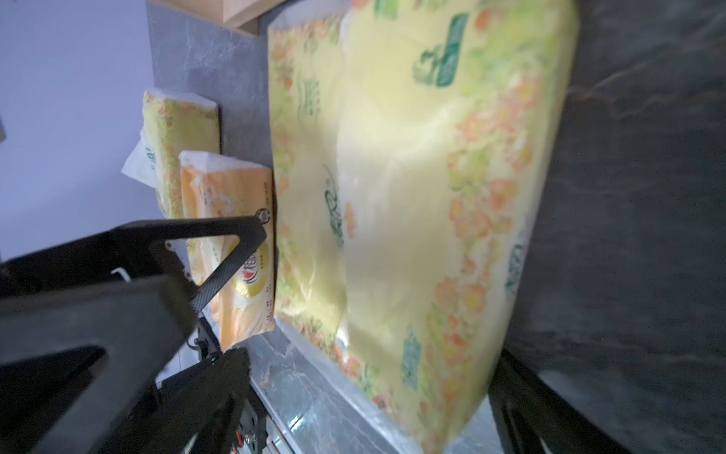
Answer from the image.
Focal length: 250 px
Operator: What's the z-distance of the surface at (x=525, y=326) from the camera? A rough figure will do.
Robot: Roughly 9 cm.
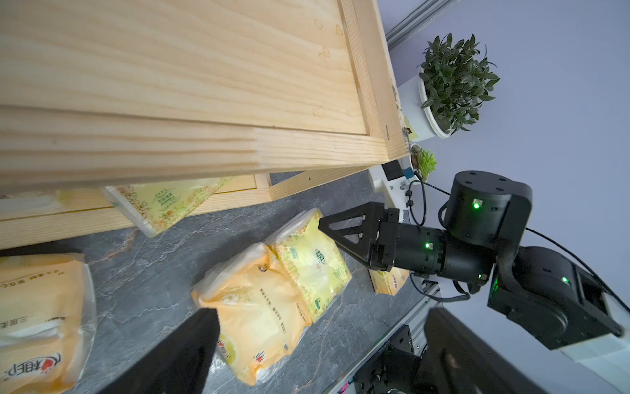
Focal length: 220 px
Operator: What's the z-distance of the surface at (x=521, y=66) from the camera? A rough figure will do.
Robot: Roughly 50 cm.
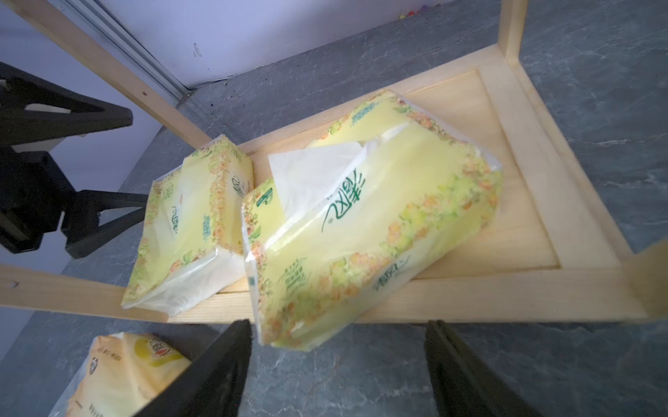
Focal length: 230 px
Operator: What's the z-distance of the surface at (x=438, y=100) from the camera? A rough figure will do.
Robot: Roughly 18 cm.
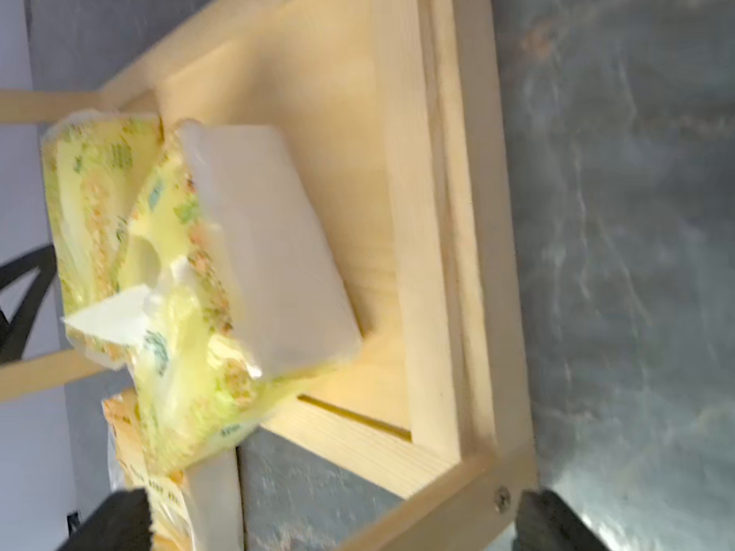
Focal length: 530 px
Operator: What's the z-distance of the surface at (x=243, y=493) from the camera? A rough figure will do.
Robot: Roughly 32 cm.
